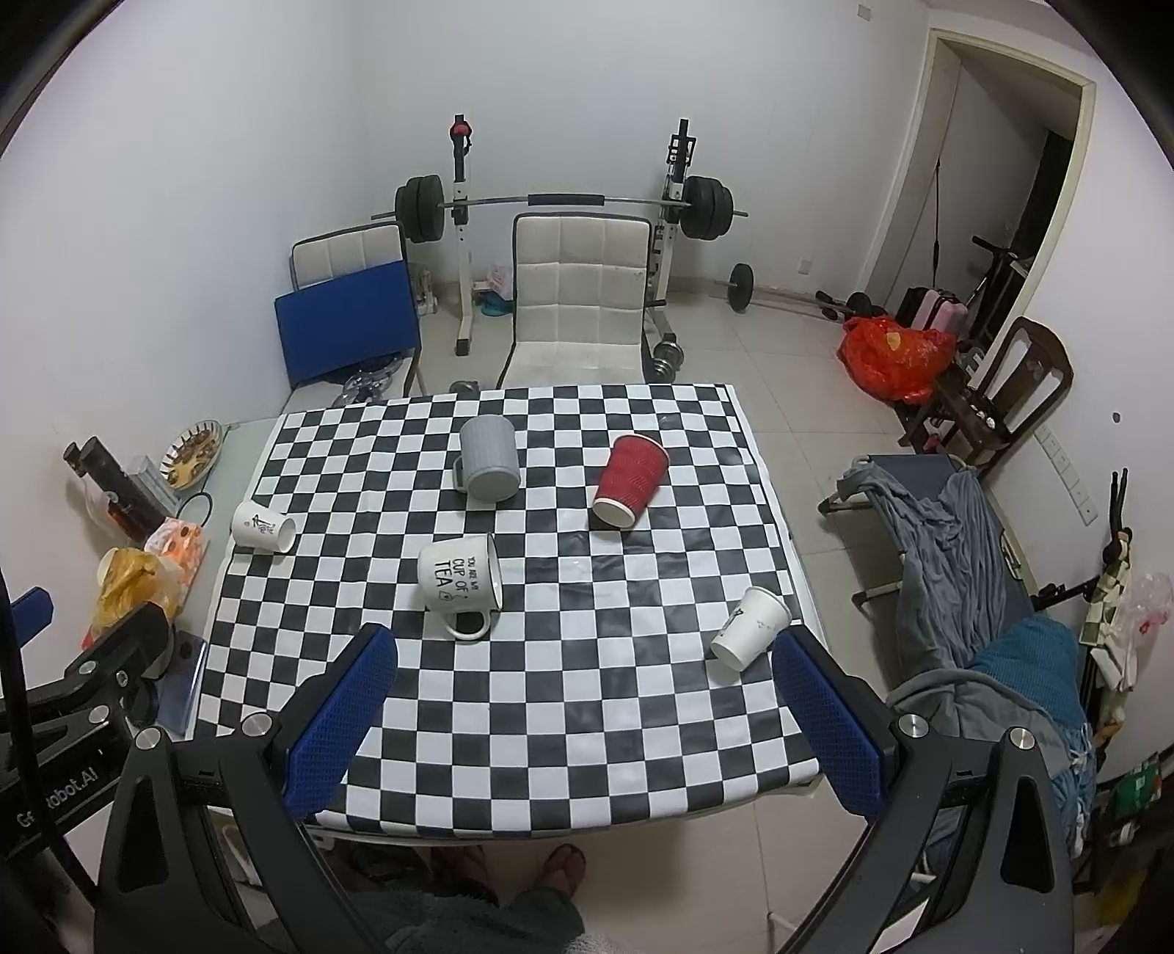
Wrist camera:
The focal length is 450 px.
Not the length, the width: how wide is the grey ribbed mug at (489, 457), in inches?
3.6 in.

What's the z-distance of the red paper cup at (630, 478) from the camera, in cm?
61.2 cm.

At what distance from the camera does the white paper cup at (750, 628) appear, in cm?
49.8 cm.

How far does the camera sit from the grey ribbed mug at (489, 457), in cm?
61.6 cm.

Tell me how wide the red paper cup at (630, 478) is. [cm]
8.0 cm.

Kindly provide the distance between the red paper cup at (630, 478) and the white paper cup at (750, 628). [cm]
25.3 cm.

